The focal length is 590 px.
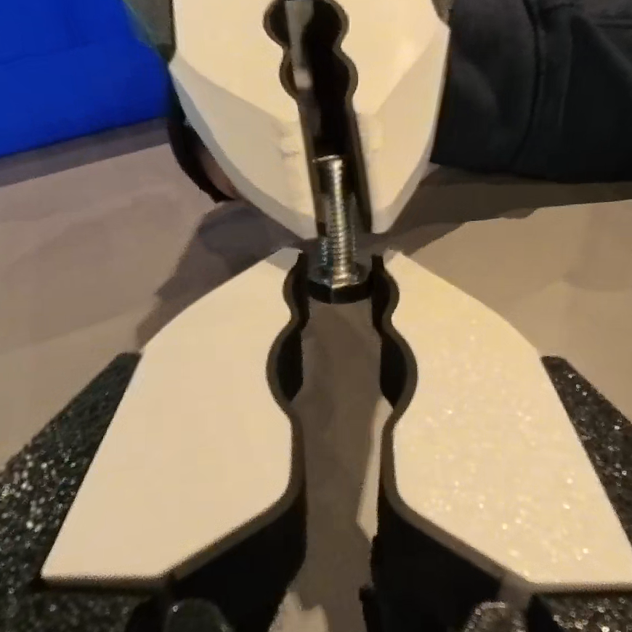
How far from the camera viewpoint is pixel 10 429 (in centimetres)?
21.7

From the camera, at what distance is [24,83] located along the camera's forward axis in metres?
0.311

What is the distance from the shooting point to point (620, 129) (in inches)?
9.91

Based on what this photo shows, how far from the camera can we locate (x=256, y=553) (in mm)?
71

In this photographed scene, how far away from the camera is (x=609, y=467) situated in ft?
0.247

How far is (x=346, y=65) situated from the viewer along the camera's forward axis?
125 millimetres
